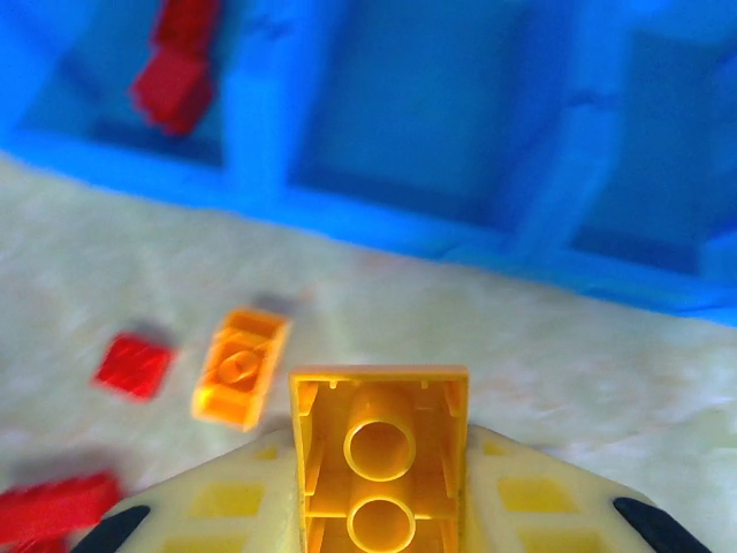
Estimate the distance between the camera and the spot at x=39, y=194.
296 mm

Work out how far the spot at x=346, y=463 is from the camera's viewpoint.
88 mm

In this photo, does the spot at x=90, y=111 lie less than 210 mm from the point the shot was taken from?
No

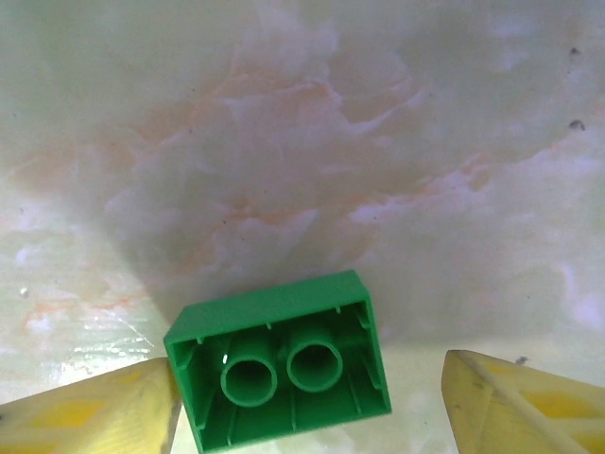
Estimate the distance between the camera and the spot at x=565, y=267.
110 mm

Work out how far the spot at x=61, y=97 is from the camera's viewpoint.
93 mm

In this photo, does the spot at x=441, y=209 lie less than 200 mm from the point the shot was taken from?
Yes

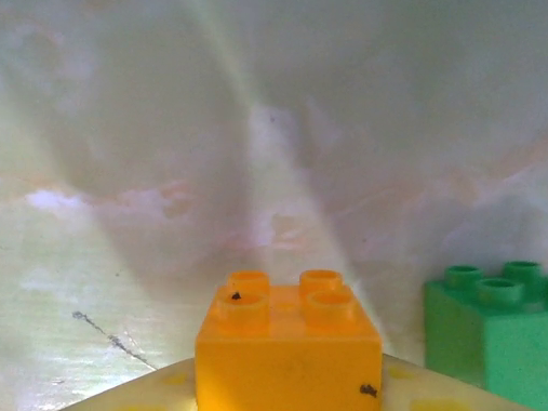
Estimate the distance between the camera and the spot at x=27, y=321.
111 mm

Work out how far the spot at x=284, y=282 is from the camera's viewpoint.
114 mm

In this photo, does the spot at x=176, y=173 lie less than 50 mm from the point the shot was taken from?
No

